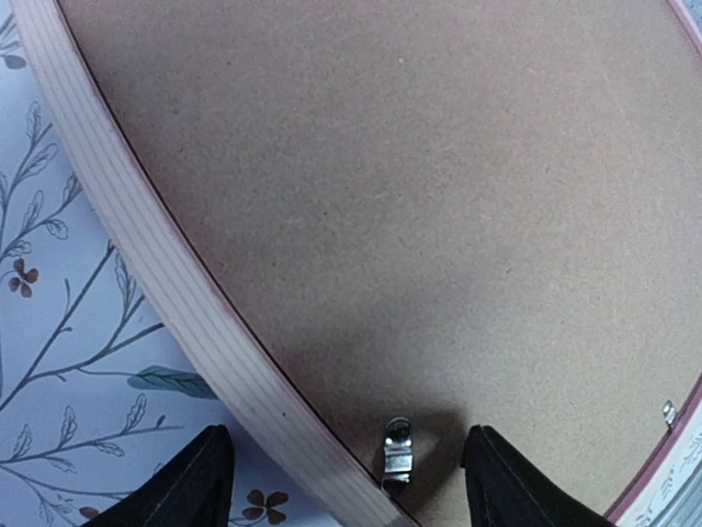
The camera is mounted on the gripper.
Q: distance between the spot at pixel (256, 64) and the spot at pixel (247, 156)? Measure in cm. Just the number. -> 2.8
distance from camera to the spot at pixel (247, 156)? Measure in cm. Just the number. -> 9.1
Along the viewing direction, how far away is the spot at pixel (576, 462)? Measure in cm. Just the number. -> 10.8
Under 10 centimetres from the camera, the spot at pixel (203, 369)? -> Yes
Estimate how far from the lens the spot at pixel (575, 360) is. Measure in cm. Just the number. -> 10.8
